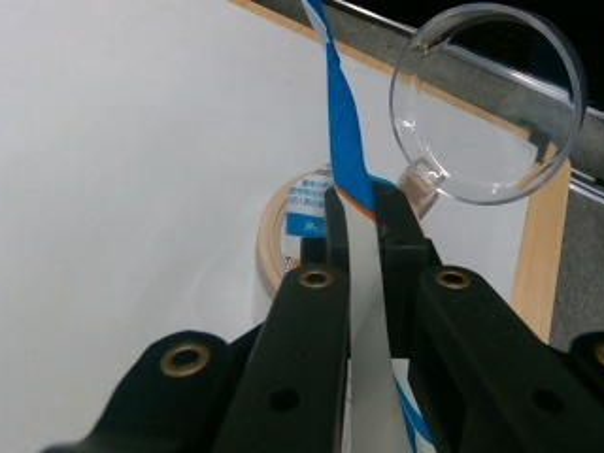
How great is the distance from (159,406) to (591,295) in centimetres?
130.0

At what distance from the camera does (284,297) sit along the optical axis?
73mm

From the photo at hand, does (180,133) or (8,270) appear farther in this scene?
(180,133)

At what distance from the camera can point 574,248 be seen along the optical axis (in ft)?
3.666

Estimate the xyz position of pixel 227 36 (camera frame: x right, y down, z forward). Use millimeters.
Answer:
(-66, -169, 370)

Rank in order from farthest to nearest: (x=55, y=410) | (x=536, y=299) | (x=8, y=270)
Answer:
(x=536, y=299), (x=8, y=270), (x=55, y=410)

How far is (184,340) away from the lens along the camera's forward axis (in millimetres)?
66

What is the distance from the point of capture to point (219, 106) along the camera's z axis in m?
0.332

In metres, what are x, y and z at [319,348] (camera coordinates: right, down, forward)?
(0.003, 0.018, 0.060)

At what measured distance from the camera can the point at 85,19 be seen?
1.165 ft

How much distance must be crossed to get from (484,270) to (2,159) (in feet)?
1.126

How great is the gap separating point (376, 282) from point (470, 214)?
26.1 centimetres

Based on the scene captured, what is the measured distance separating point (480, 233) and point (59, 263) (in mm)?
291

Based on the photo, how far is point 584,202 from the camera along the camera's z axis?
1.205 metres

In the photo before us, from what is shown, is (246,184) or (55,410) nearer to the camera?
(55,410)

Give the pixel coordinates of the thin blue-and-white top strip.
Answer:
(340, 121)

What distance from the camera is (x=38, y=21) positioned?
1.138ft

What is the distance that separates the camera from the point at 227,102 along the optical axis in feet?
1.098
